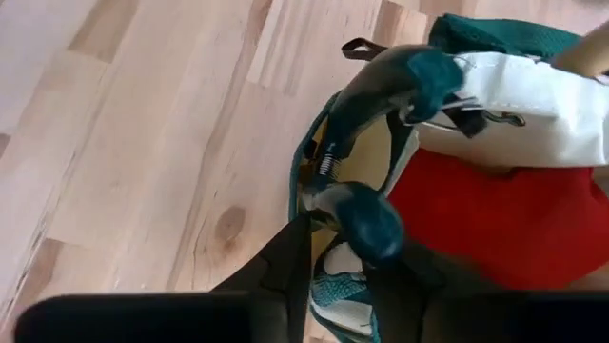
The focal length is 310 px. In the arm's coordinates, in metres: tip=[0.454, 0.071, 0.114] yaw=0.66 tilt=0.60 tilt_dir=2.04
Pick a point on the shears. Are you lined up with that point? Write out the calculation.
Shears: pixel (366, 221)
Going straight down, the gripper lands at: (304, 233)
Offset right in the image ≈ 0.000 m
Offset up in the image ≈ -0.001 m
Image right, in the arm's axes = (cos(yaw), sin(yaw)) = (cos(0.66), sin(0.66)) = (0.790, 0.613)
Image up, in the arm's axes = (-sin(yaw), cos(yaw)) = (-0.613, 0.790)
Move = offset right × image right + offset up × image up = 0.000 × (0.790, 0.613) + (-0.001) × (-0.613, 0.790) = (0.001, -0.001) m
New position = tip + move = (0.454, 0.071) + (0.001, -0.001) = (0.455, 0.070) m
Length of the move = √(0.001² + (-0.001)²) = 0.001 m
Lined up (within 0.02 m)? 0.001 < 0.02, so yes
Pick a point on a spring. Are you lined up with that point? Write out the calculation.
Spring: pixel (328, 162)
Going straight down, the gripper lands at: (304, 233)
Offset right in the image ≈ -0.005 m (measured in the arm's xy plane; from this camera angle, the point appears right of the landing spot)
Offset up in the image ≈ 0.021 m
Image right, in the arm's axes = (cos(yaw), sin(yaw)) = (cos(0.66), sin(0.66)) = (0.790, 0.613)
Image up, in the arm's axes = (-sin(yaw), cos(yaw)) = (-0.613, 0.790)
Move = offset right × image right + offset up × image up = -0.005 × (0.790, 0.613) + 0.021 × (-0.613, 0.790) = (-0.017, 0.014) m
New position = tip + move = (0.454, 0.071) + (-0.017, 0.014) = (0.437, 0.085) m
Length of the move = √((-0.017)² + 0.014²) = 0.022 m
Lined up (within 0.02 m)? 0.022 ≥ 0.02, so no
